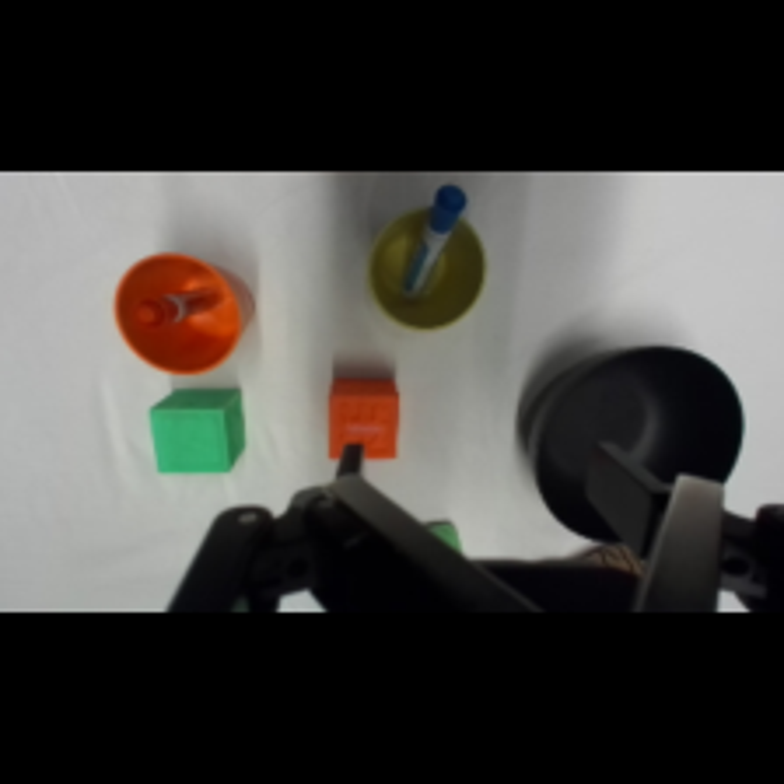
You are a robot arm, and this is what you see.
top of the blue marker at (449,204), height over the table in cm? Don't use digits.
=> Thirteen centimetres.
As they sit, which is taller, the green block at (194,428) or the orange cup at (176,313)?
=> The orange cup.
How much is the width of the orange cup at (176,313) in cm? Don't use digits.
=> Nine centimetres.
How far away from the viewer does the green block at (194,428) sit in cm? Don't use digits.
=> Thirty-three centimetres.
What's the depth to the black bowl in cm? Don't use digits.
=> Forty centimetres.
